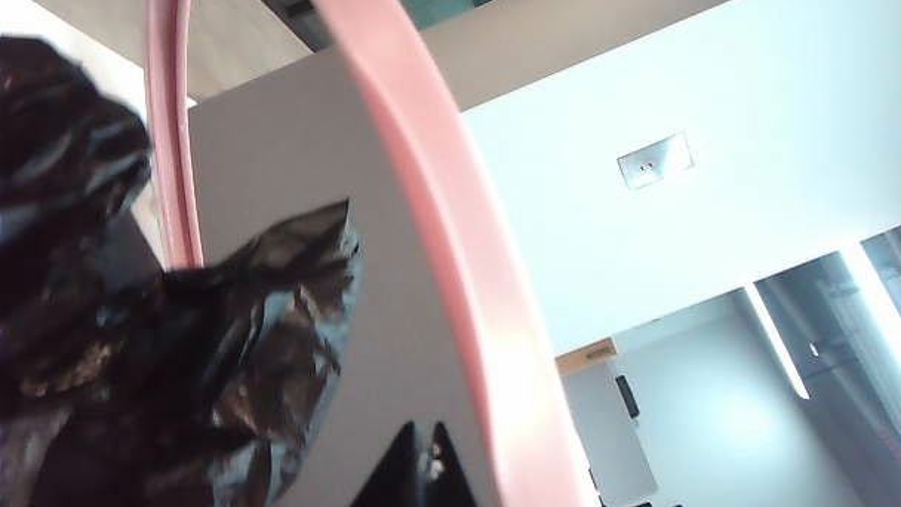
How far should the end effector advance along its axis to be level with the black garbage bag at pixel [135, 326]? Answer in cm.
6.7 cm
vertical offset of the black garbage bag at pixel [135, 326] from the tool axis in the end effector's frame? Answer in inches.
down 2.0 in
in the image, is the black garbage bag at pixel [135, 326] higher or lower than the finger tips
higher
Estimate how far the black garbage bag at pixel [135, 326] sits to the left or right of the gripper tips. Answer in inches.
left 3.4 in
